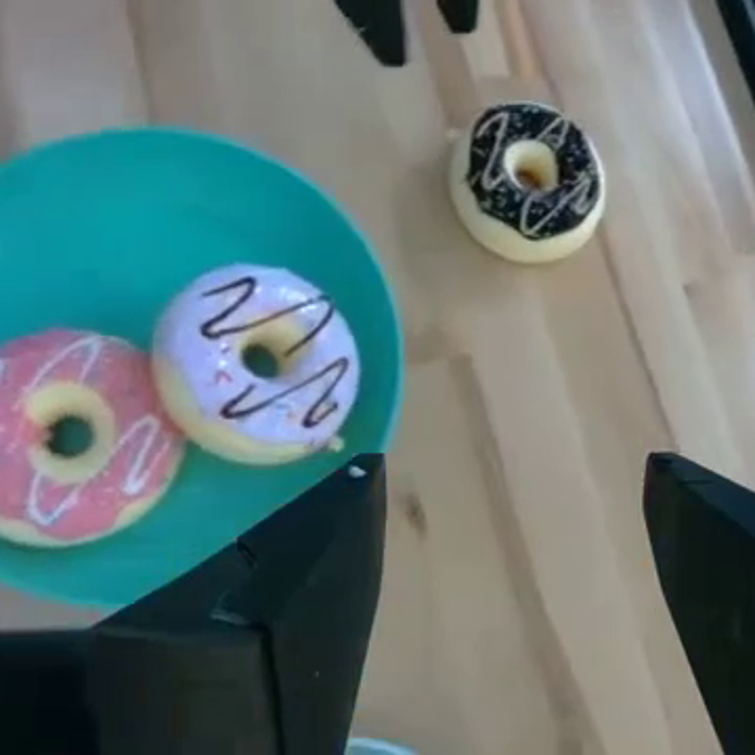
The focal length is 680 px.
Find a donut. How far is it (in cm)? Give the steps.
Position in the image: (53, 495)
Endpoints: (10, 343), (100, 537)
Apparent span = √((100 − 10)² + (537 − 343)²) = 214 px
Real span ≈ 8.1 cm
Distance from the camera = focal length × real span / apparent span = 680 × 8.1 / 214 = 25.7 cm
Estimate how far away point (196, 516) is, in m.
0.282
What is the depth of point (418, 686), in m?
0.297
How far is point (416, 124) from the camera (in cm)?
35.9
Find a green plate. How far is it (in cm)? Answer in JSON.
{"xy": [66, 244], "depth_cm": 28.9}
